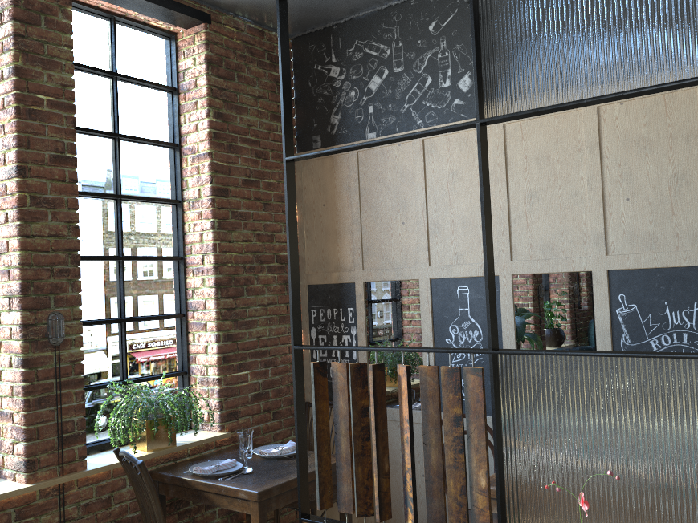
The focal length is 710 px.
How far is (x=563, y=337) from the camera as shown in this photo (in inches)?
147

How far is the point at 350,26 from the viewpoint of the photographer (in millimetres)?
4491

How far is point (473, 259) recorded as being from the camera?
4008mm

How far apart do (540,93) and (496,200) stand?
1.93 m

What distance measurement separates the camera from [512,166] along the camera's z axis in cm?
389

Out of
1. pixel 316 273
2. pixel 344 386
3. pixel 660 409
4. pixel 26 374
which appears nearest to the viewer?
pixel 660 409

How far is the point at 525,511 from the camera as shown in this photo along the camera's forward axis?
2.04m

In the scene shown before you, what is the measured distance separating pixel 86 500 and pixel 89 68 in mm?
2217

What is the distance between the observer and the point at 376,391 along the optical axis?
2.29 meters

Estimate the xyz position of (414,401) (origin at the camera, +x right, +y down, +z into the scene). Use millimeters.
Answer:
(385, 824, 4212)

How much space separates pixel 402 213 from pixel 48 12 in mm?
2206

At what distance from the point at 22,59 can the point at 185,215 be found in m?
1.35

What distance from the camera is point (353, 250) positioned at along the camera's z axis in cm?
446

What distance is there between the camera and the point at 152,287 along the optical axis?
4.01 meters

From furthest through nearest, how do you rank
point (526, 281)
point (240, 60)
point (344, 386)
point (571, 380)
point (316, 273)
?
point (316, 273), point (240, 60), point (526, 281), point (344, 386), point (571, 380)

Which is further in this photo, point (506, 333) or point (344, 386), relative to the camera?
point (506, 333)

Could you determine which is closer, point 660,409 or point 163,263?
point 660,409

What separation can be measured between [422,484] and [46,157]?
9.03 ft

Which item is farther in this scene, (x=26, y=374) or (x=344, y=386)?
(x=26, y=374)

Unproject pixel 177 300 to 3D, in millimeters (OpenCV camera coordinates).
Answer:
(-1026, 233, 4158)

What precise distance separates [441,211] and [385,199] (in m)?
0.38

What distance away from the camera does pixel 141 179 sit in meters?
3.99

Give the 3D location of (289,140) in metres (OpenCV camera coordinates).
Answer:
(-0.21, -0.43, 2.51)
